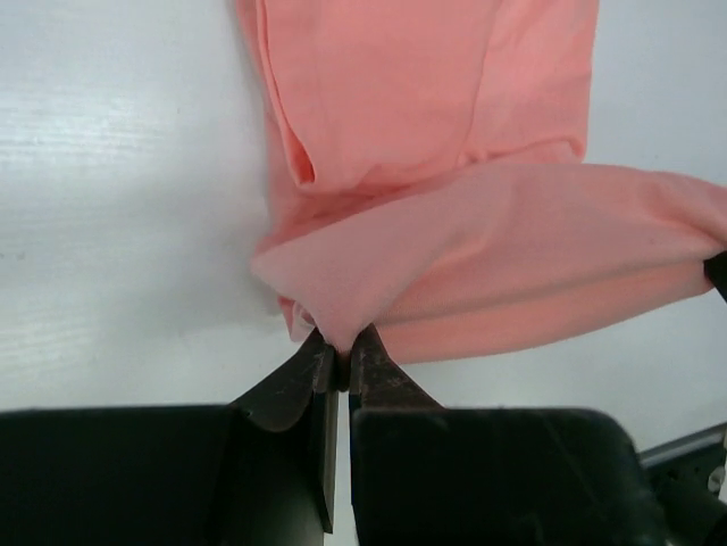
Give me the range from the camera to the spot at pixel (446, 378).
12.6 in
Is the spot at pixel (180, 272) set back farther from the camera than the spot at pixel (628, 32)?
no
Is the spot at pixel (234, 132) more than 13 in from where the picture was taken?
no
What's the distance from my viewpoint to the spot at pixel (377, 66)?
9.6 in
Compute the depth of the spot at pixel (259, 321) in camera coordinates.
10.2 in
